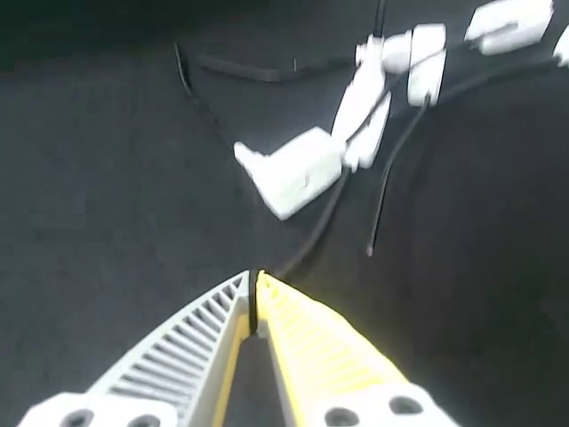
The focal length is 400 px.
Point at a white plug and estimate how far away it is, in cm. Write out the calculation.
Location: (528, 17)
Edge pixels: (468, 27), (547, 27)
Size in pixels = 547 − 468 = 79 px
Actual size ≈ 5.6 cm
Depth = focal length × actual size ÷ size in pixels = 400 × 5.6 ÷ 79 = 28.4 cm
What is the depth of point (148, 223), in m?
0.24
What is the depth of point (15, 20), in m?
0.36
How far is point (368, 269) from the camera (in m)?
0.22
